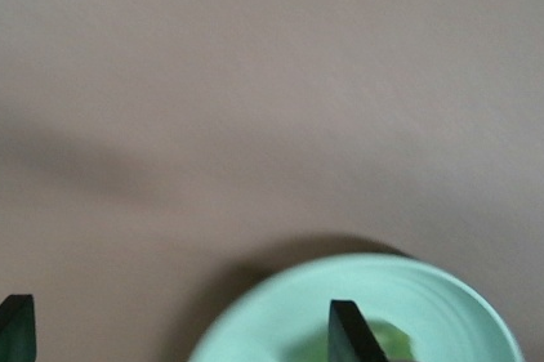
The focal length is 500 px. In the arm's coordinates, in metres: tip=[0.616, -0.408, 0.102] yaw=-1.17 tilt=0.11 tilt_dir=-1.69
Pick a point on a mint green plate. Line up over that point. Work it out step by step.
Mint green plate: pixel (460, 338)
Where the gripper would land: (176, 225)
Error right in the picture ≈ 0.152 m
Error up in the picture ≈ -0.065 m
Picture right, in the arm's axes = (cos(yaw), sin(yaw)) = (cos(-1.17), sin(-1.17)) = (0.390, -0.921)
Picture up, in the arm's axes = (-sin(yaw), cos(yaw)) = (0.921, 0.390)
Move = error right * picture right + error up * picture up = 0.152 * (0.390, -0.921) + (-0.065) * (0.921, 0.390) = (-0.001, -0.165) m
New position = tip + move = (0.616, -0.408) + (-0.001, -0.165) = (0.615, -0.573) m
Distance to move = sqrt((-0.001)^2 + (-0.165)^2) = 0.165 m
Lined up to begin with (within 0.02 m)? 0.165 >= 0.02, so no
